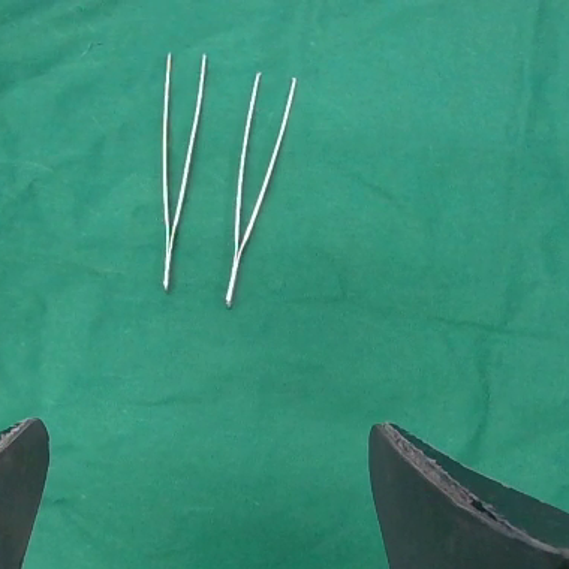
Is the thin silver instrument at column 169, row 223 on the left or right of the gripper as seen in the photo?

left

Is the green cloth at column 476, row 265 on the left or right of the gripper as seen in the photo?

right

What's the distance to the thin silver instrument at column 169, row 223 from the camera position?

13.0 inches

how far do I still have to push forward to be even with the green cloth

6.3 inches

